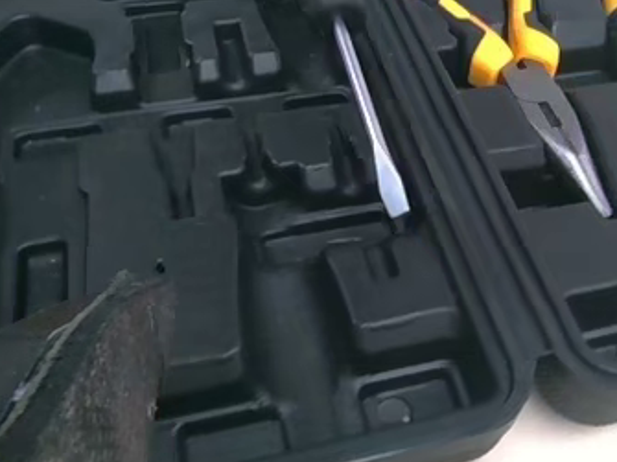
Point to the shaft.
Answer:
(367, 127)

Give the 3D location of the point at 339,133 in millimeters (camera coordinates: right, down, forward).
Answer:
(10, -32, 238)

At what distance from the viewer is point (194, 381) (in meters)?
0.19

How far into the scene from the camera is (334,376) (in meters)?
0.19

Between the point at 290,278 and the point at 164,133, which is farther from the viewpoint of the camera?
the point at 164,133

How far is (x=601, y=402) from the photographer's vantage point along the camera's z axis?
17.7 centimetres

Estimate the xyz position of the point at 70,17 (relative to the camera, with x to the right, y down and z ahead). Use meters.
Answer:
(-0.089, -0.080, 0.279)

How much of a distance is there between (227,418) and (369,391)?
3.7 centimetres

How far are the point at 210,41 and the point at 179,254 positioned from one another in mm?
99

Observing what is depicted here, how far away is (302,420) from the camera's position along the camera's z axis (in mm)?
186

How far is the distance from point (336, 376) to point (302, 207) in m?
0.06

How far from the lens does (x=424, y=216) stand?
213 mm

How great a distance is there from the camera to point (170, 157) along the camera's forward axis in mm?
239

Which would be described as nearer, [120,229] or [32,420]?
[32,420]

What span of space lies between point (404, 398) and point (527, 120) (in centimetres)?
10.6

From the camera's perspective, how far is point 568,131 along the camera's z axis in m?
0.23

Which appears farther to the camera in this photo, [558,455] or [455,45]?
[455,45]

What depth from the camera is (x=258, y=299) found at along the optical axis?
20.6cm
